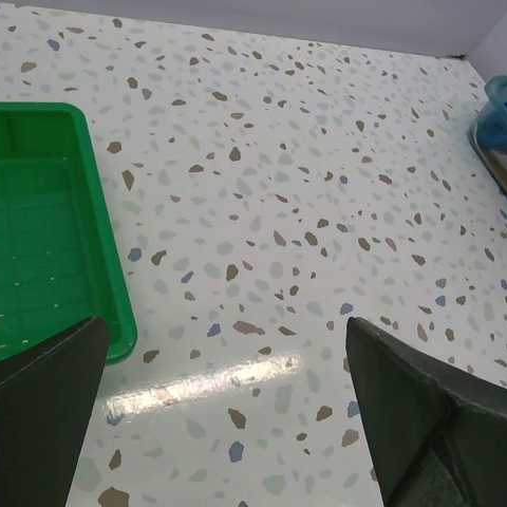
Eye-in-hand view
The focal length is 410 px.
### How far does the hand need to go straight ahead to be even with the green tray at column 109, row 255? A rough figure will do. Don't use digits.
five inches

### How far across, left or right, is the green tray at column 109, row 255 from the jaws? A rough figure will do. Don't use digits.
four inches left

